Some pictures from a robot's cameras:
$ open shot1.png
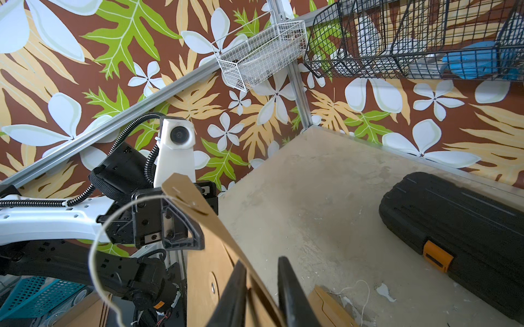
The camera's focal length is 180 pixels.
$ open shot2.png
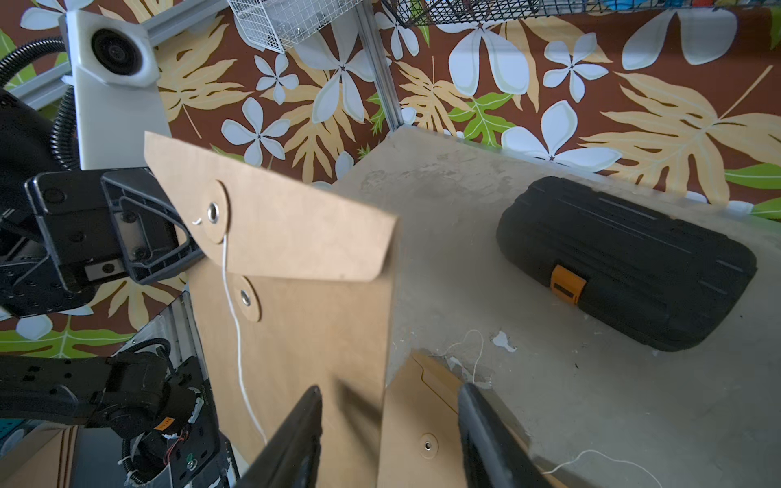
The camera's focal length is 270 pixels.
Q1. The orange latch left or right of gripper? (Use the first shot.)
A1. Right

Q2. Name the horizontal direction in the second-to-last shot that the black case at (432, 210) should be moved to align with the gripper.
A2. Left

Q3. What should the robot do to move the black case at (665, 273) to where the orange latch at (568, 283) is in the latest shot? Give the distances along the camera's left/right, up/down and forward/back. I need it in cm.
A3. Left 7.6 centimeters, then down 1.7 centimeters, then forward 5.0 centimeters

